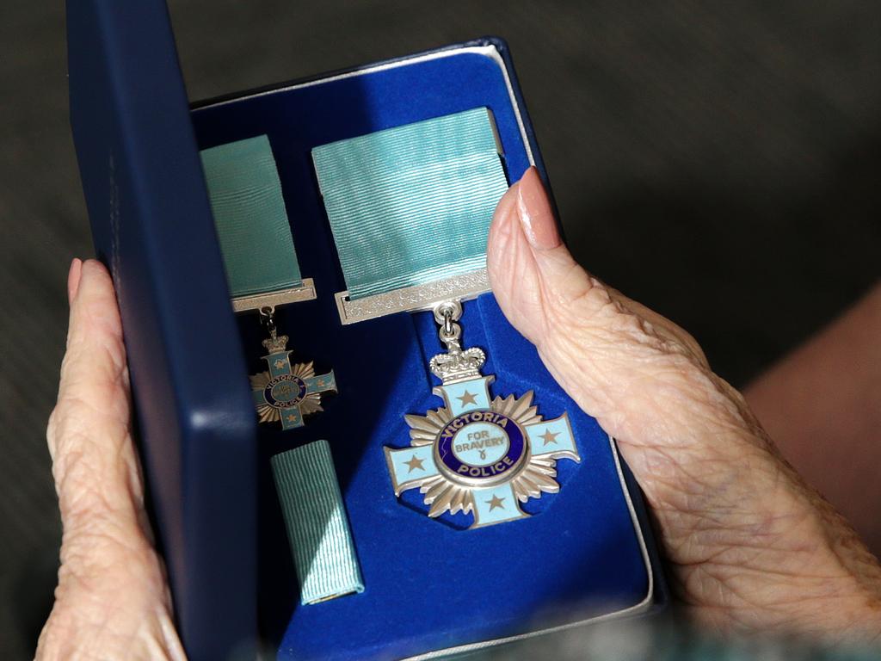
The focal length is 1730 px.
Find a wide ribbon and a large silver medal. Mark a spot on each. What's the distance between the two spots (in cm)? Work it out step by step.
Wide ribbon: at (412, 200), depth ≈ 37.9 cm
Large silver medal: at (477, 441), depth ≈ 35.8 cm
Gap across the image ≈ 5.3 cm
Depth gap = 37.9 - 35.8 = 2.1 cm
Distance = √(gap across the image² + depth gap²) = √(5.3² + 2.1²) = 5.7 cm
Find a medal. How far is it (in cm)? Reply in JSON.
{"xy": [422, 267], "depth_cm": 37.4}
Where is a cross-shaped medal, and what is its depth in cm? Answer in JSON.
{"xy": [288, 387], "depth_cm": 36.2}
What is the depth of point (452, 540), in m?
0.349
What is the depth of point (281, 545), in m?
0.348
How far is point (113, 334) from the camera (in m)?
0.356
